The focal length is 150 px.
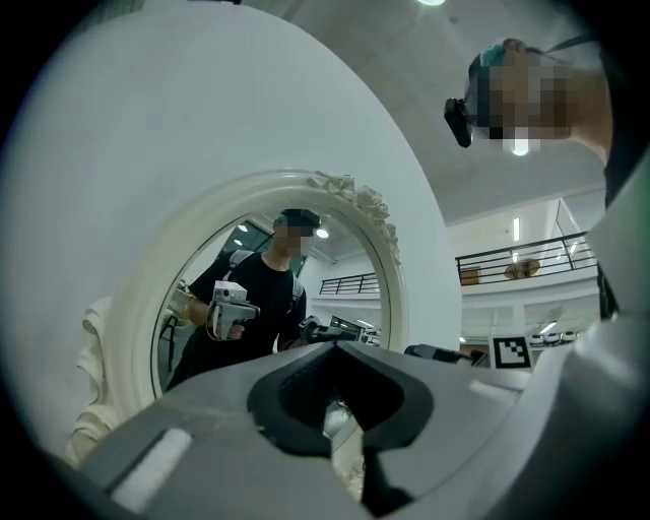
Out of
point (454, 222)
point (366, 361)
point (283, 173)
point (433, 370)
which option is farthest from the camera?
point (454, 222)

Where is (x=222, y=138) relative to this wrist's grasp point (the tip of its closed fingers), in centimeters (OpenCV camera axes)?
(-18.9, -26.9, 7.8)

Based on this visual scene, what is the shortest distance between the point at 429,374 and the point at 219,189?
0.260 m

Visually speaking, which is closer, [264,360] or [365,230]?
[264,360]

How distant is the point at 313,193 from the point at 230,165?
147mm

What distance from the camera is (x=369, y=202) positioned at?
321mm

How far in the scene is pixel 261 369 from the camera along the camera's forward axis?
67mm

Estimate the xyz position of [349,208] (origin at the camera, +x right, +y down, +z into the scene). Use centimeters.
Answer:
(4.5, -11.8, 31.5)

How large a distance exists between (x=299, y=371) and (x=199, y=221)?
0.608 feet

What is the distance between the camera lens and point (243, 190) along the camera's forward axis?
17.8 centimetres

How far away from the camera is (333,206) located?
0.308 meters

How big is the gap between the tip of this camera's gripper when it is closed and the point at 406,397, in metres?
0.070

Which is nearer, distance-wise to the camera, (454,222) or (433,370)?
(433,370)

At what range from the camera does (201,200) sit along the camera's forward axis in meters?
0.147

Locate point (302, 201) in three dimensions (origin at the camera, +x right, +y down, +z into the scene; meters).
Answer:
(-0.049, -0.114, 0.266)

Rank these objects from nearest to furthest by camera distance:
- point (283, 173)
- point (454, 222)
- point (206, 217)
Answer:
point (206, 217), point (283, 173), point (454, 222)

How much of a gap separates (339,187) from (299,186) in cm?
8.8

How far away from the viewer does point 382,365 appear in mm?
71

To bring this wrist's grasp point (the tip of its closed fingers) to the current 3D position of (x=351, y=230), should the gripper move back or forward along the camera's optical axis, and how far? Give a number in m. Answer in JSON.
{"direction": "forward", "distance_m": 0.268}

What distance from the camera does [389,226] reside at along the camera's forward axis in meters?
0.355

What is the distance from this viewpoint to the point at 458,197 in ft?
9.585

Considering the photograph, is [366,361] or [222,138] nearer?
[366,361]

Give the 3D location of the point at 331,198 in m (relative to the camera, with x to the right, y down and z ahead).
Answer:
(0.005, -0.127, 0.283)

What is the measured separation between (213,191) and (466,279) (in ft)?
14.484

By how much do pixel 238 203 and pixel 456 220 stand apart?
4780 mm

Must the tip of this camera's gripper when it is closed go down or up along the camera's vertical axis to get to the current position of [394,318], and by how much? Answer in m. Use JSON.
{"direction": "down", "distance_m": 0.088}

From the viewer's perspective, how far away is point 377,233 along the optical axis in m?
0.354
